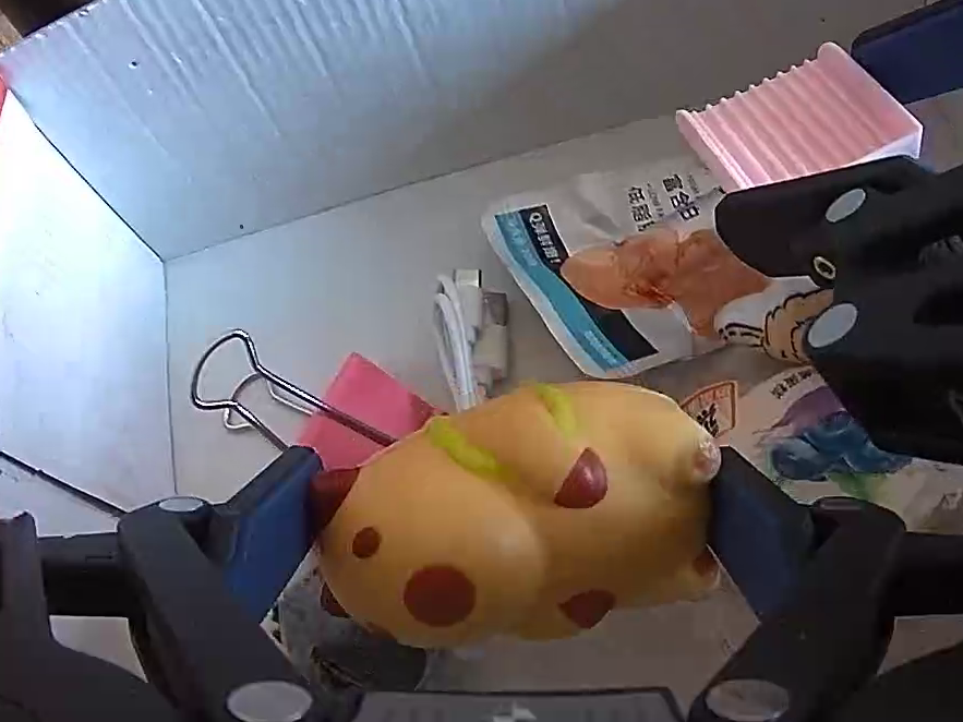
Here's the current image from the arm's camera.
Q1. In 'the snack packets located at (x=608, y=259) is ___ the camera than the yellow squishy toy', which phrase, farther from or closer to, would make the sentence wrong?
A1. closer to

Q2. If the arm drove the camera straight at either of the snack packets located at (x=608, y=259) or the yellow squishy toy at the same speed, which would leave less time to stop before impact?
A2. the yellow squishy toy

